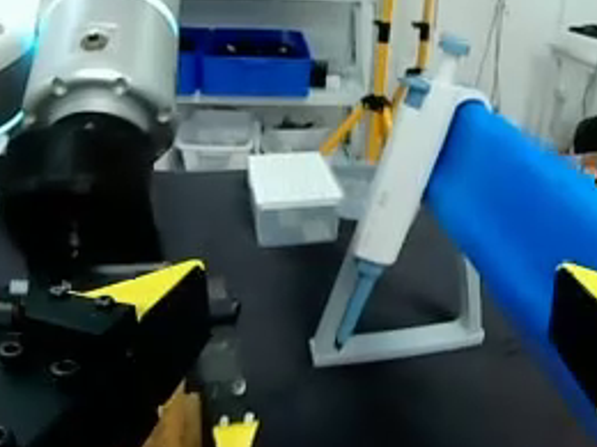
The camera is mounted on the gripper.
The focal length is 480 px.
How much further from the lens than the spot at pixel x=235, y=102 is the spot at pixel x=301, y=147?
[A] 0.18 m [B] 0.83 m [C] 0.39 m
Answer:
C
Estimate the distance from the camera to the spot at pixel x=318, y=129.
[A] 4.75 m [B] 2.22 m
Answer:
B
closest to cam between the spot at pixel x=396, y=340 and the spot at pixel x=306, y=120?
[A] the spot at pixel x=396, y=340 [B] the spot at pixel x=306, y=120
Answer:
A
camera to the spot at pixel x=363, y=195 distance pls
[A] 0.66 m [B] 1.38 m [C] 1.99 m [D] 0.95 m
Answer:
A
